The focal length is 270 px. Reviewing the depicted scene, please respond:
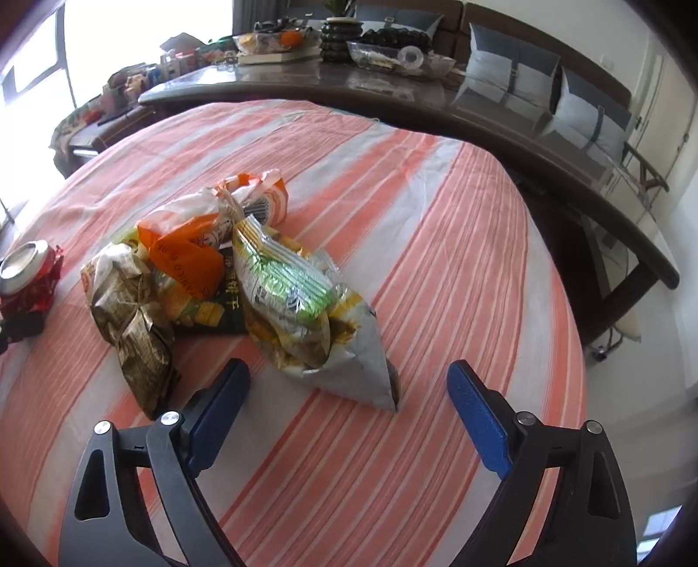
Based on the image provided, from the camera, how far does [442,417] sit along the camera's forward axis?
10.5cm

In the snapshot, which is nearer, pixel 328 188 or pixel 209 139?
pixel 328 188

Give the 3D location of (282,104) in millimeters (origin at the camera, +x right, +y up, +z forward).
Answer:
(-92, 266, 317)

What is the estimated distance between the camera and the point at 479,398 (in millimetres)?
80

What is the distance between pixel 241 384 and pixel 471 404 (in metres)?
0.09

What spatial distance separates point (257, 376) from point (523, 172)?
0.37 m

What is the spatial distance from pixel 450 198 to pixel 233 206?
157mm

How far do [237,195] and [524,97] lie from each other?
5.781 feet

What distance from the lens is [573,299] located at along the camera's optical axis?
1.660ft

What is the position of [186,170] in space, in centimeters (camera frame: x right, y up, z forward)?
(-15.5, 11.5, 21.0)

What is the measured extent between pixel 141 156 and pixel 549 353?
44.4cm

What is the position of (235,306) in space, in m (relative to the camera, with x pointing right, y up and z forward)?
(-0.054, -0.009, 0.123)

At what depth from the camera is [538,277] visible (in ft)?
0.51

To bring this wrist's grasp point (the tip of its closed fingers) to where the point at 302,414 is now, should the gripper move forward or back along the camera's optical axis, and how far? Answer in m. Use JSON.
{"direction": "back", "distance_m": 0.022}

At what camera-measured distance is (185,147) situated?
0.24 meters

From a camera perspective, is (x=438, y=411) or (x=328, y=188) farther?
(x=328, y=188)

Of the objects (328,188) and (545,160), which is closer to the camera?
(328,188)

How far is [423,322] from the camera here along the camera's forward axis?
0.13m

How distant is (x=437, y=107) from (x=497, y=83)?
140.8 centimetres

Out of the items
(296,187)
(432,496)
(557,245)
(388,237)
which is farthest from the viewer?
(557,245)

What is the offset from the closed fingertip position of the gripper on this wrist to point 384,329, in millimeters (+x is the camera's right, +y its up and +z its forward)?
(18, 16, 3)

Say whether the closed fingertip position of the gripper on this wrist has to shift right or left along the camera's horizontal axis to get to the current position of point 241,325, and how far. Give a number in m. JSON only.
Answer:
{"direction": "left", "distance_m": 0.052}

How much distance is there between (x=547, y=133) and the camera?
359mm

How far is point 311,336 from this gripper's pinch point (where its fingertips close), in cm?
5.5

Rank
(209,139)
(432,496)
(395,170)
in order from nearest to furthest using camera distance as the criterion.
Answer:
(432,496), (395,170), (209,139)

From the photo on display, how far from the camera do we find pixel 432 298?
14.2 centimetres

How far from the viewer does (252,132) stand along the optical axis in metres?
0.26
